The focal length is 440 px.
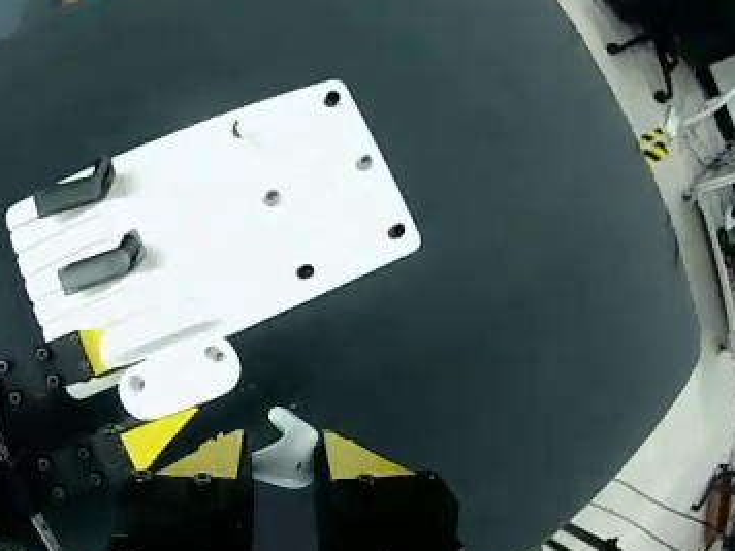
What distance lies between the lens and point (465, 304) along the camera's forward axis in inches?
14.59

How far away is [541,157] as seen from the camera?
0.418 metres

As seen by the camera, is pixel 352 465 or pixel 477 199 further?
pixel 477 199

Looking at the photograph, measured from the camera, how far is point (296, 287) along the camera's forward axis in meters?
0.317

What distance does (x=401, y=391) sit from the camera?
34.6 cm

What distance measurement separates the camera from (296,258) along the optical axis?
319 mm

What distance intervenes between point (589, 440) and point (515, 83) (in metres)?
0.391

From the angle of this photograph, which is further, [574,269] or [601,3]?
[601,3]

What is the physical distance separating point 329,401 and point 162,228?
18.2cm

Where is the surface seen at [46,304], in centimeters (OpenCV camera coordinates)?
(-23.2, 2.2, 25.5)

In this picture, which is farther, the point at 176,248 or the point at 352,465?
the point at 176,248

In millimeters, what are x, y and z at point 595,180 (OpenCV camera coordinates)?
(266, -105, 444)

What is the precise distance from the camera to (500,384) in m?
0.378

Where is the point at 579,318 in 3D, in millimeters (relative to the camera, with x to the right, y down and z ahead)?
(223, 45, 417)

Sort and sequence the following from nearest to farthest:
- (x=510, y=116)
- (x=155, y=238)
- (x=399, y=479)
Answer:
(x=399, y=479), (x=155, y=238), (x=510, y=116)

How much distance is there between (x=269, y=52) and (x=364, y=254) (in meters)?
0.194

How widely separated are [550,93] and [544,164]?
0.095 metres

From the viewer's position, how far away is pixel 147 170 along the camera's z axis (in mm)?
288

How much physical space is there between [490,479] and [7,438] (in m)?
0.383

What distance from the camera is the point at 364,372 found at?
1.103ft

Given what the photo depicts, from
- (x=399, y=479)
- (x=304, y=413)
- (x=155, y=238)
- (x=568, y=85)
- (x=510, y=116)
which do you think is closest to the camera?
(x=399, y=479)

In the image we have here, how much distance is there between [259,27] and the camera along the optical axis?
0.335m

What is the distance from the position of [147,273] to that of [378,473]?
0.831 ft
